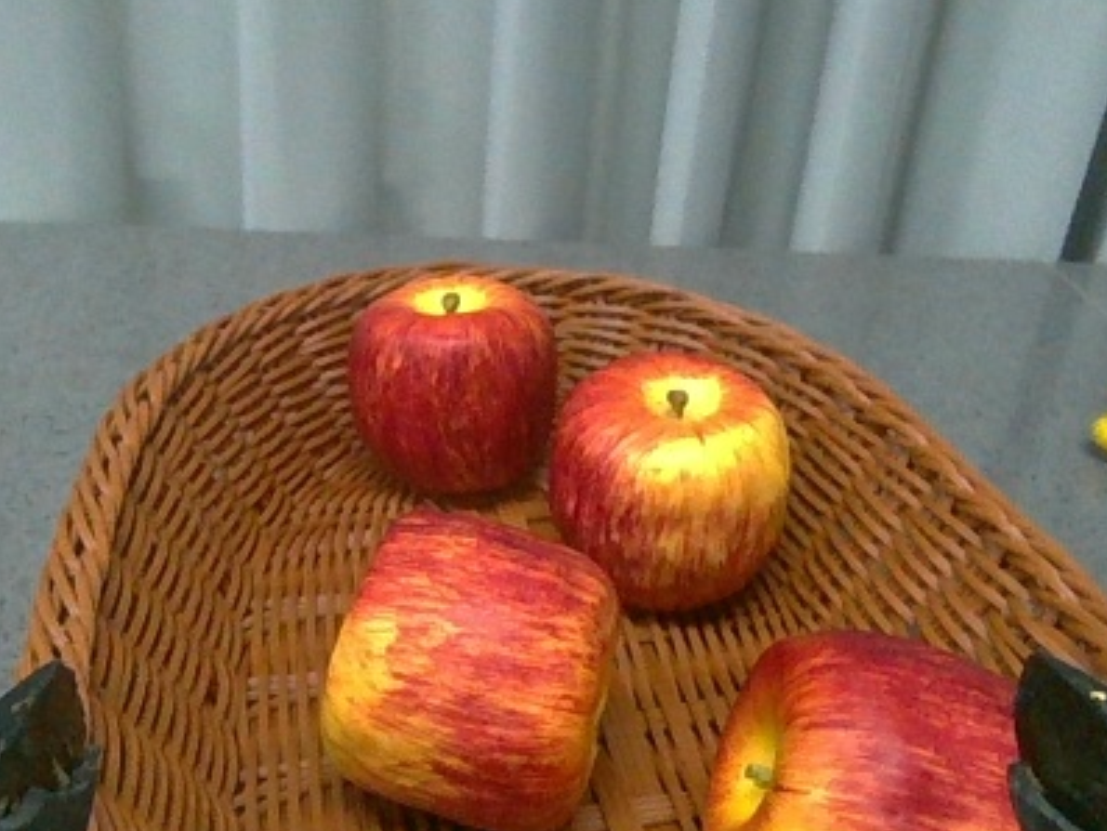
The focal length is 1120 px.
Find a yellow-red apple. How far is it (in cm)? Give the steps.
Position in the image: (667, 464)
Edges: (667, 352), (667, 609)
Size in pixels = 609 - 352 = 257 px
Actual size ≈ 7.5 cm
Depth = focal length × actual size / size in pixels = 1120 × 7.5 / 257 = 32.7 cm
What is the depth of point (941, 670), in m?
0.21
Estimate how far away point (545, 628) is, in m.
0.23
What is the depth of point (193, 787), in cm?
25.3
